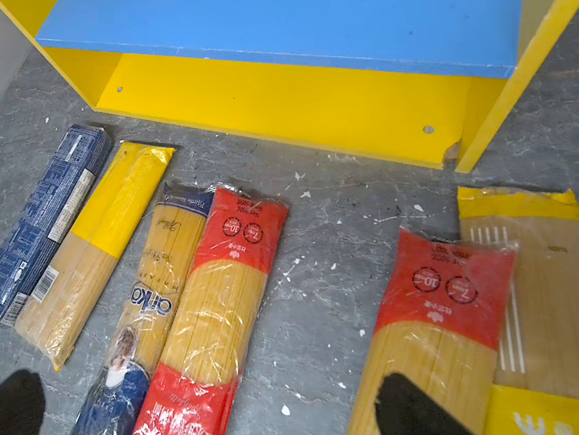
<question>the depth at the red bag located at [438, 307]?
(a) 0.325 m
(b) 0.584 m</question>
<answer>(a) 0.325 m</answer>
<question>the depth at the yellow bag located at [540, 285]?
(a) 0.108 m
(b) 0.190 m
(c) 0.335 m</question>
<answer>(c) 0.335 m</answer>
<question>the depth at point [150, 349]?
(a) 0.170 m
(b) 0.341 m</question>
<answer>(b) 0.341 m</answer>
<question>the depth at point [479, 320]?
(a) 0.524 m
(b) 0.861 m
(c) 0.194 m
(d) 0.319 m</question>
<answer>(d) 0.319 m</answer>
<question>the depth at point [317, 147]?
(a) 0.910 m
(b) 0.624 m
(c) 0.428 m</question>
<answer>(c) 0.428 m</answer>
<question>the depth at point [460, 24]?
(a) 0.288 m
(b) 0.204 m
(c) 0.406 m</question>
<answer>(a) 0.288 m</answer>
